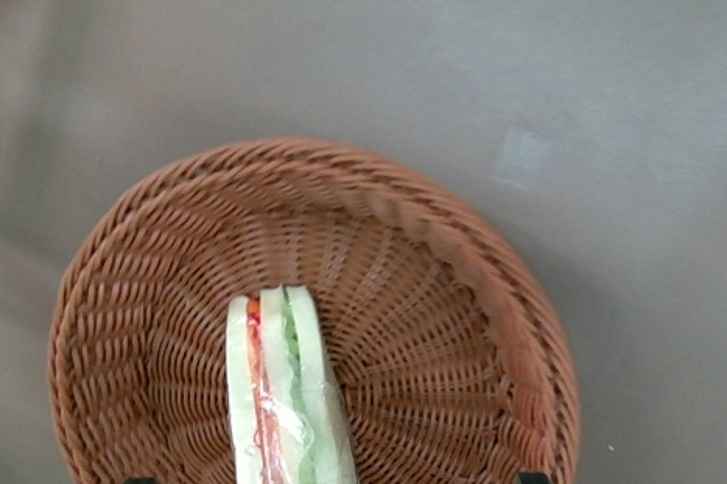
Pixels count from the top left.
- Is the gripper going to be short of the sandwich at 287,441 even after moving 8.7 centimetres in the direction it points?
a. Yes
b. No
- a
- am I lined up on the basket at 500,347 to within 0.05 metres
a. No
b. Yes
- a
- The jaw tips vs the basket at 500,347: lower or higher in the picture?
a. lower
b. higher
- a
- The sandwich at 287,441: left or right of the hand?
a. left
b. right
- a
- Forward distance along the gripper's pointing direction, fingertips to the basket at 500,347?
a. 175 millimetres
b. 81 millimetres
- a
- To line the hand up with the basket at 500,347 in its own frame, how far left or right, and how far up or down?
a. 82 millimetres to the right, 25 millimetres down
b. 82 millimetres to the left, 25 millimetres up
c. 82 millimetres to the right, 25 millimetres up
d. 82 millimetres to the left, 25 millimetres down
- a
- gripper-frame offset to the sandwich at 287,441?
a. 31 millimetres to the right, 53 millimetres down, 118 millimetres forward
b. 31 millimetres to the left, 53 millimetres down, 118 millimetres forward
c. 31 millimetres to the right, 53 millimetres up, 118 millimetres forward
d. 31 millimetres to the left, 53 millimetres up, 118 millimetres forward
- b
